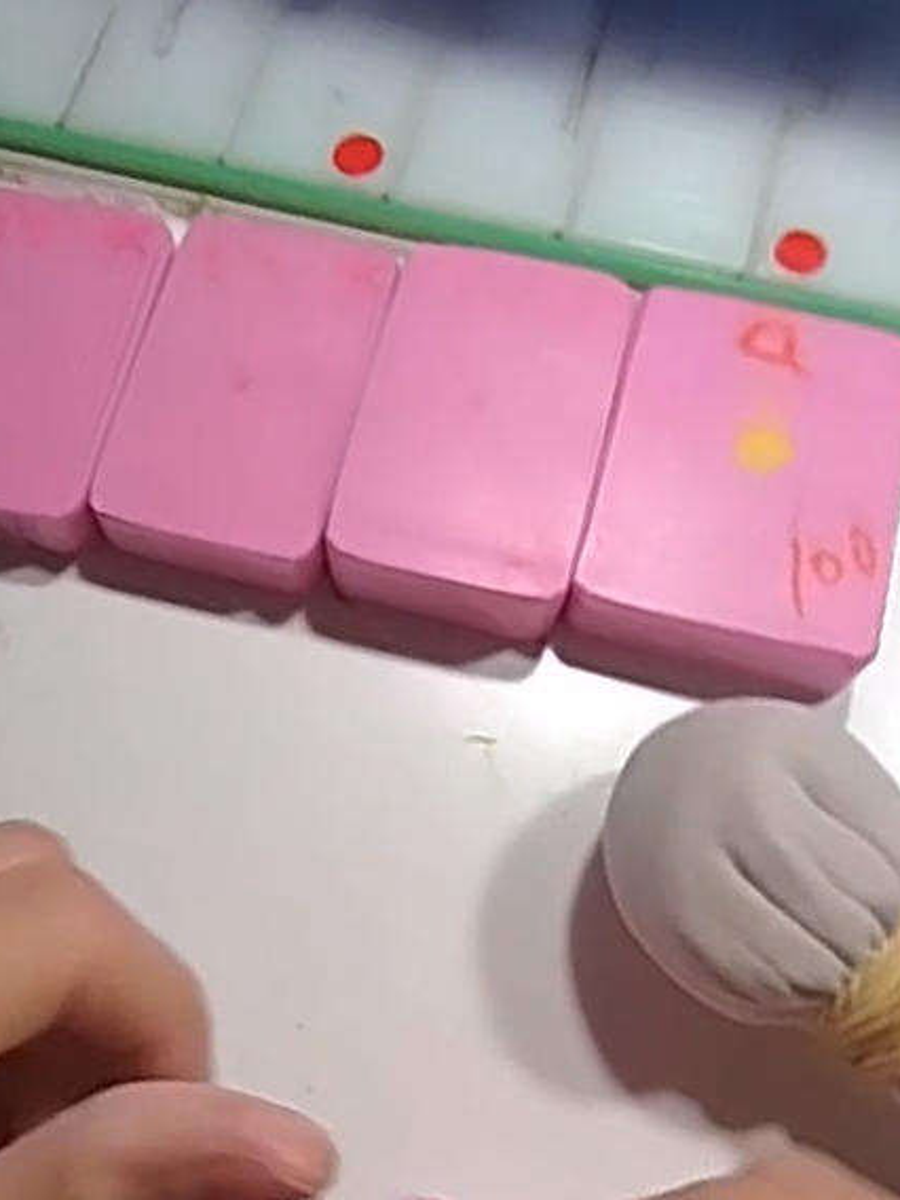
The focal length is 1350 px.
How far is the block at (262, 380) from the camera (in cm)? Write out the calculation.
Endpoints: (287, 223), (196, 569)
Real size ~ 7.1 cm
Size in the image = sqrt((287 - 196)**2 + (569 - 223)**2) = 358 px
Depth = focal length * real size / size in the image = 1350 * 7.1 / 358 = 26.8 cm
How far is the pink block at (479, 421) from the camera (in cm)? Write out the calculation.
Endpoints: (527, 259), (436, 619)
Real size ~ 7.2 cm
Size in the image = sqrt((527 - 436)**2 + (619 - 259)**2) = 371 px
Depth = focal length * real size / size in the image = 1350 * 7.2 / 371 = 26.2 cm
